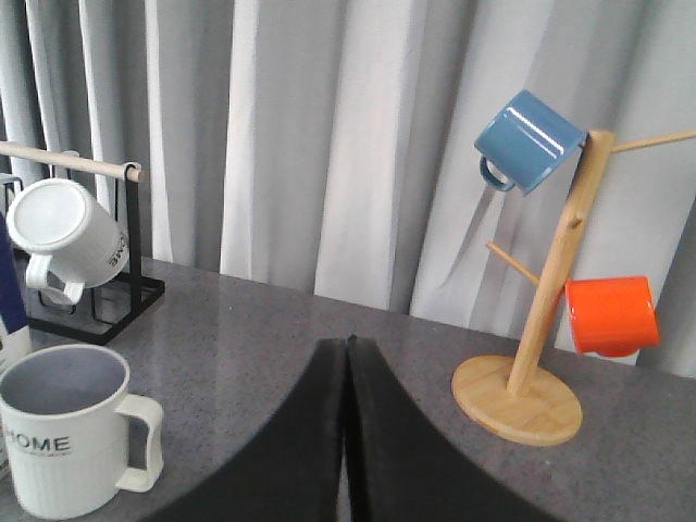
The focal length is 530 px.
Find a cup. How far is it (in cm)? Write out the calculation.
Location: (59, 223)
Edges: (24, 191), (95, 285)
Size in pixels = sqrt((95 - 24)**2 + (285 - 191)**2) = 118 px
True size ~ 11.4 cm
Distance = focal length * true size / size in pixels = 530 * 11.4 / 118 = 51.2 cm
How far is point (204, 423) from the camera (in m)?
0.484
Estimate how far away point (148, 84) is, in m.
0.665
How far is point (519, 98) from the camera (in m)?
0.455
